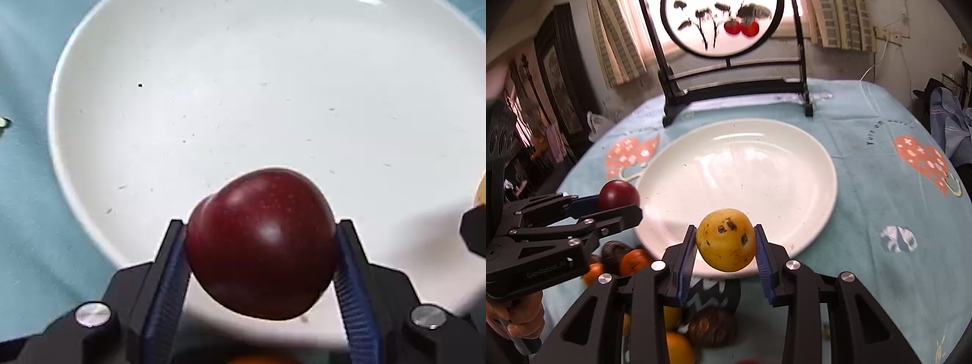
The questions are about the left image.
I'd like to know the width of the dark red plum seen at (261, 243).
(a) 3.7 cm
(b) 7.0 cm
(a) 3.7 cm
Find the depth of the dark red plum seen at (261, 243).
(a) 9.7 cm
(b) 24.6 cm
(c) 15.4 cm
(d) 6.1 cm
(a) 9.7 cm
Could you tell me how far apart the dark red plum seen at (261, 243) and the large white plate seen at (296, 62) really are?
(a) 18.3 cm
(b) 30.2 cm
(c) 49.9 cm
(a) 18.3 cm
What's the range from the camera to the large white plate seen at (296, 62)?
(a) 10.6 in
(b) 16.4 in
(a) 10.6 in
